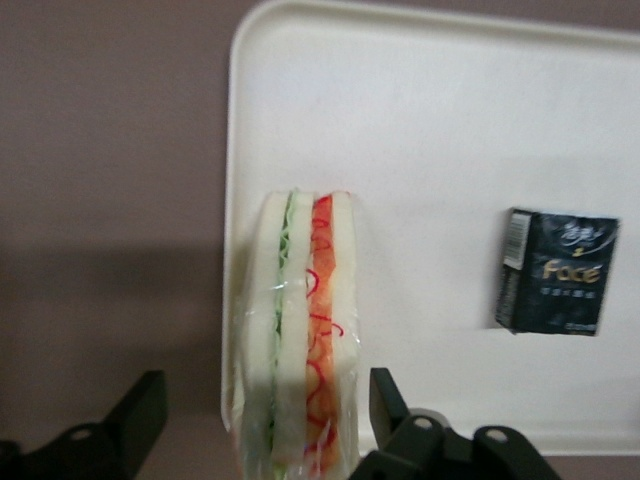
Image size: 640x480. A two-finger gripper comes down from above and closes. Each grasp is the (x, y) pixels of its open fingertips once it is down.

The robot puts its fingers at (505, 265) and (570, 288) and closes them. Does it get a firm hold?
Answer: No

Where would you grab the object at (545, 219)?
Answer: [[537, 335], [573, 196]]

